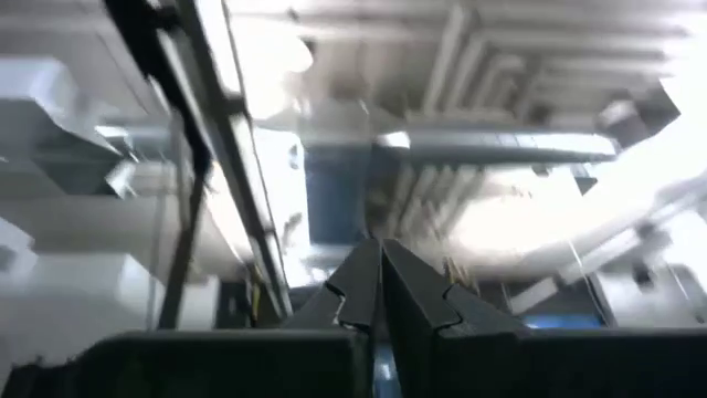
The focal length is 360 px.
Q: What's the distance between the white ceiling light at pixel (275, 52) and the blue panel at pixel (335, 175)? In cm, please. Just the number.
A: 76.1
